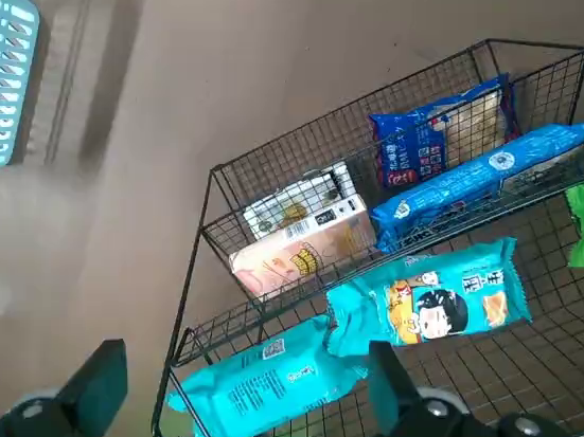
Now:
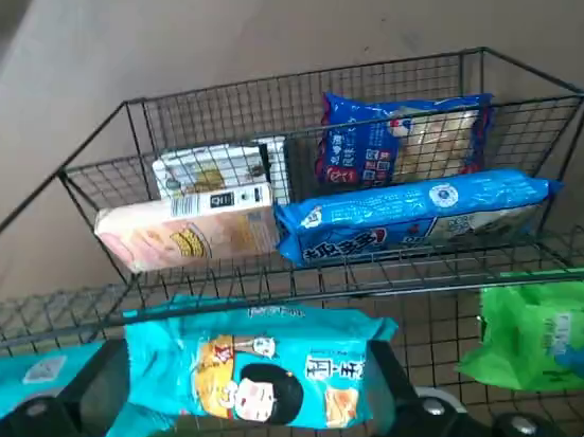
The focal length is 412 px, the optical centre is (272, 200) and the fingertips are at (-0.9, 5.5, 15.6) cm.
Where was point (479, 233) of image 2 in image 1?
[541, 183]
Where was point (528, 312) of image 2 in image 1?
out of view
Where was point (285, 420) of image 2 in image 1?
[459, 331]
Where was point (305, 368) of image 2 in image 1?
[463, 286]
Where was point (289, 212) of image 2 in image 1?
[381, 211]
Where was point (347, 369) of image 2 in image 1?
[491, 278]
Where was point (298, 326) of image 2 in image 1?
[445, 260]
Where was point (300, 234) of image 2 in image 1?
[396, 225]
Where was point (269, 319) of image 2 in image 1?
[423, 263]
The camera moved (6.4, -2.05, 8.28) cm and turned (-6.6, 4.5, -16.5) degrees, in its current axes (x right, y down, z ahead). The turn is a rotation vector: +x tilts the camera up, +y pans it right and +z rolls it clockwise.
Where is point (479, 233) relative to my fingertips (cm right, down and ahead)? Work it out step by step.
In image 1: (541, 183)
Lens distortion: small
With the camera's turn undone = (541, 183) rotated by (6.6, -4.5, 16.5) degrees = (498, 207)
Disparity in y = 207 − 233 = -26 px
Pixels from centre = 207 − 200 = 7 px
Depth = (focal length × move down − pixels from centre × move ahead) ÷ disparity = (412 × (-2.05) − 7 × 8.28) ÷ (-26) = (-844.6 − 57.96) ÷ (-26) = -902.56 ÷ (-26) = 34.7 cm
Right of the camera ≈ 17.6 cm
Down from the camera ≈ 2.8 cm
Offset = (right, down, depth) − fingertips = (17.6, 2.8, 34.7) − (-0.9, 5.5, 15.6) = (18.5, -2.7, 19.1) cm
Between the fingers? no
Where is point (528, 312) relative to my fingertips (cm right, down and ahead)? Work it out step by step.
In image 1: out of view, so can't triangulate
Depth by eye ≈ 15.6 cm
Right of the camera = (x − centre x) × depth ÷ focal length = (528 − 272) × 15.6 ÷ 412 = 9.7 cm
Down from the camera = (y − centre y) × depth ÷ focal length = (312 − 200) × 15.6 ÷ 412 = 4.2 cm
Offset = (right, down, depth) − fingertips = (9.7, 4.2, 15.6) − (-0.9, 5.5, 15.6) = (10.6, -1.3, 0.0) cm
Between the fingers? no
